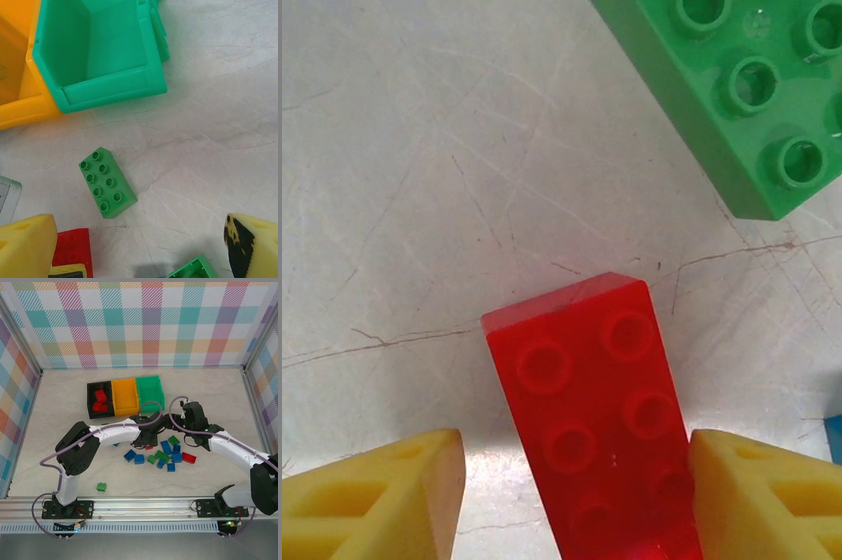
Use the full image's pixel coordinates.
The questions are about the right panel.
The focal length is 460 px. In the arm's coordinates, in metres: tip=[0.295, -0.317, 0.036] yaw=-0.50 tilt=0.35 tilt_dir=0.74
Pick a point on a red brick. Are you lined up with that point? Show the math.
Red brick: pixel (599, 431)
Where the gripper would land: (576, 454)
Gap right in the image ≈ 0.003 m
Gap up in the image ≈ 0.009 m
Image right, in the arm's axes = (cos(yaw), sin(yaw)) = (cos(-0.50), sin(-0.50)) = (0.878, -0.479)
Image up, in the arm's axes = (-sin(yaw), cos(yaw)) = (0.479, 0.878)
Move = gap right × image right + gap up × image up = 0.003 × (0.878, -0.479) + 0.009 × (0.479, 0.878) = (0.007, 0.006) m
Target = tip + move = (0.295, -0.317) + (0.007, 0.006) = (0.302, -0.311) m
Length of the move = √(0.007² + 0.006²) = 0.009 m
Lined up (within 0.02 m)? 0.009 < 0.02, so yes
